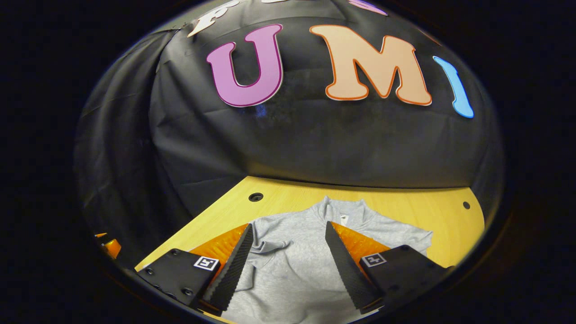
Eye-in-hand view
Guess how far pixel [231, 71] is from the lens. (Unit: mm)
362 millimeters

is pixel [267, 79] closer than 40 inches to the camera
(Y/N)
Y

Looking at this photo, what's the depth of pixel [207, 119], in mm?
475 millimeters

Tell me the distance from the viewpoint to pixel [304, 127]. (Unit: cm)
43.9 centimeters

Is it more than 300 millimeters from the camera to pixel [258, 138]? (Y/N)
Y

